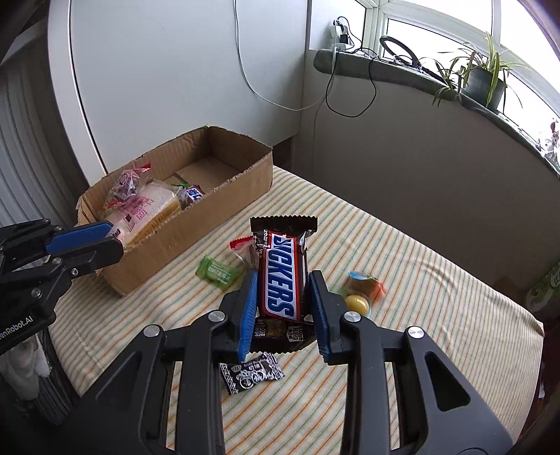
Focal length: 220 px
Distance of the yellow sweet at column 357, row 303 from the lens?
Maybe 0.182 meters.
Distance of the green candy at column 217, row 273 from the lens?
Maybe 0.214 meters.
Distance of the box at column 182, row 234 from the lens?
Maybe 0.212 meters.
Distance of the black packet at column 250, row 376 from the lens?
Maybe 0.140 meters.
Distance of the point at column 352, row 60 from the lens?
Maybe 0.458 meters.
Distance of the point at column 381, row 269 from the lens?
Maybe 0.227 meters.
